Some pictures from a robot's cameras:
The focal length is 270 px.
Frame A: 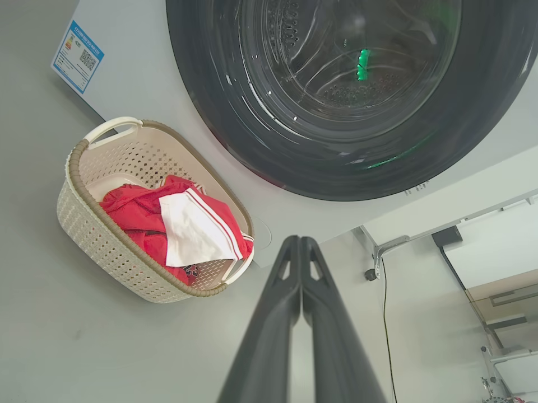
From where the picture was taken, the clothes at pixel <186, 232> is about 42.0 centimeters away.
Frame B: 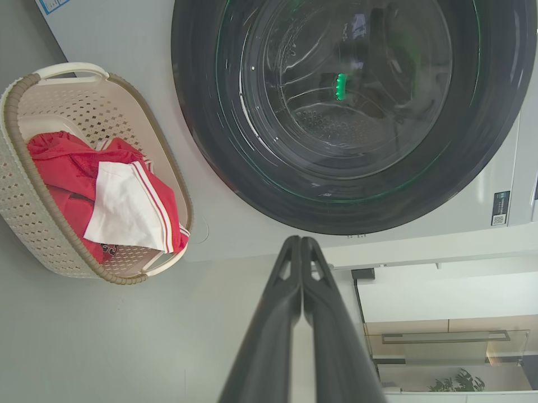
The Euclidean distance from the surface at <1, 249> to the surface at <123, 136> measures 20.7 centimeters.
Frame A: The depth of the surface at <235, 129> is 42.0 centimeters.
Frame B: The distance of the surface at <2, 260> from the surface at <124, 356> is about 25.0 centimeters.
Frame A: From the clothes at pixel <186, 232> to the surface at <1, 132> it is 25.2 centimeters.
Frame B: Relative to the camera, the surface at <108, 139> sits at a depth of 43.3 centimeters.
